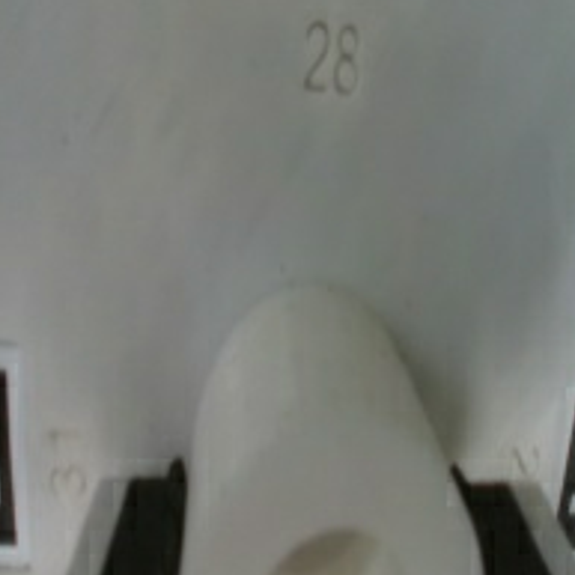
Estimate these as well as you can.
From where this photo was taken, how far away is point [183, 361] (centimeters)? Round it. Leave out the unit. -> 8
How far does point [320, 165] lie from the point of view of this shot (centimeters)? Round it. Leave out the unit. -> 8
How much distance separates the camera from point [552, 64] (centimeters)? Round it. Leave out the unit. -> 8
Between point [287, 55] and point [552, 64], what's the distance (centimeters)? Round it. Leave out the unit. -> 4
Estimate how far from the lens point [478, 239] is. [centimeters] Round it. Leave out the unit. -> 8
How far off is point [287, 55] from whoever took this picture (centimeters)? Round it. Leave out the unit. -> 8
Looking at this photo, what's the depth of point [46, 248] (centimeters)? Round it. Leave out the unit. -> 8
